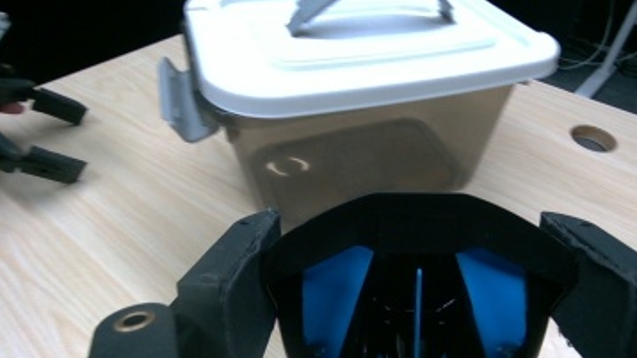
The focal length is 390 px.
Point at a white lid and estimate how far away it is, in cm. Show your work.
Location: (379, 54)
Edges: (193, 56), (556, 56)
Size in the image = 556 - 193 = 363 px
Real size ≈ 23.4 cm
Depth = focal length * real size / size in the image = 390 * 23.4 / 363 = 25.1 cm
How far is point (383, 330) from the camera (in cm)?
8.2
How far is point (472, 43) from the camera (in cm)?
26.6
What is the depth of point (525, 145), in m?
0.409
